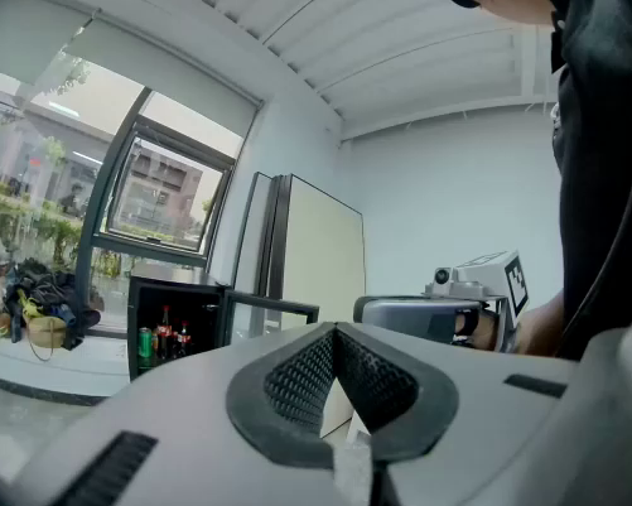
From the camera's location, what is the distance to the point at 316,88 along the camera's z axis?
1.517m

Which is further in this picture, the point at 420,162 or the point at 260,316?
the point at 420,162

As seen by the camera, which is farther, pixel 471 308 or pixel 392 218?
pixel 392 218

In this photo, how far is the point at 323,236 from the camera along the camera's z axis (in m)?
1.345

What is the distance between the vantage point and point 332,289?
133.7cm

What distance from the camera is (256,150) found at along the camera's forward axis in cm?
134.6

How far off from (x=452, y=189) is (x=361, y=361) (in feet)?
5.424

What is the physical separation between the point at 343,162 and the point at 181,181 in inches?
64.64

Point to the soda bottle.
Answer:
(164, 333)

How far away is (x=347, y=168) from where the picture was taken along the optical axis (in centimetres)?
196.8

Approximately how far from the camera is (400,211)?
1.518 meters

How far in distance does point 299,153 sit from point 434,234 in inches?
54.37

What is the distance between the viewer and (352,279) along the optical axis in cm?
151.9

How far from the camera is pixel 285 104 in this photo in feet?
4.740

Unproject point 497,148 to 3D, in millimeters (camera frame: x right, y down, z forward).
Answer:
(1435, -809, 981)

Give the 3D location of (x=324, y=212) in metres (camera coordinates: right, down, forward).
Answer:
(0.064, -0.300, 1.386)

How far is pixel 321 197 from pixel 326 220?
0.178 meters

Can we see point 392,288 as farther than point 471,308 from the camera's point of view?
Yes
